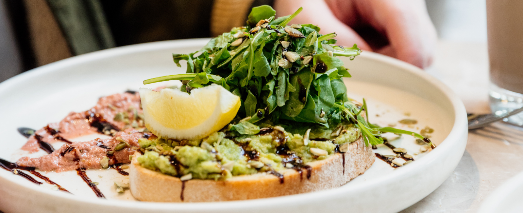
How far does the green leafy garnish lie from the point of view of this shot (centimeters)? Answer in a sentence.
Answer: The green leafy garnish lies at roughly 22.5cm from the camera.
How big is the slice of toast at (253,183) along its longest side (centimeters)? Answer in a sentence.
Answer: Judging from the image, the slice of toast at (253,183) is about 11.0cm long.
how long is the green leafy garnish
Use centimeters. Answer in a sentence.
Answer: The span of the green leafy garnish along its longest direction is 13.7cm.
